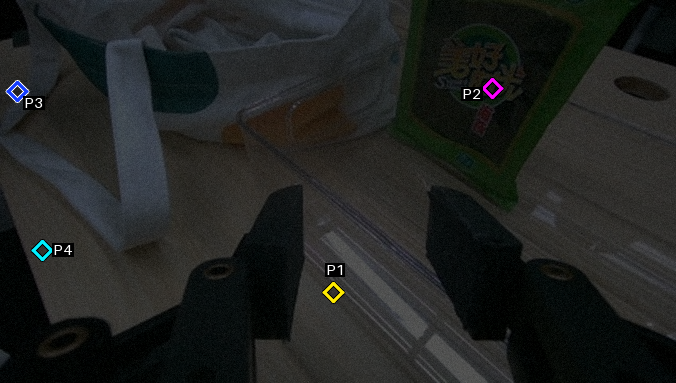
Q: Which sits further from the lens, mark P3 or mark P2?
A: mark P3
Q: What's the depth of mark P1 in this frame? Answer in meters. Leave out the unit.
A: 0.197
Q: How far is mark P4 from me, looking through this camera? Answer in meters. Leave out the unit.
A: 0.213
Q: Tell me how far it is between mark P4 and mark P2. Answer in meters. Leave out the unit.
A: 0.293
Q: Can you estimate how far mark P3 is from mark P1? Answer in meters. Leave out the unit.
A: 0.374
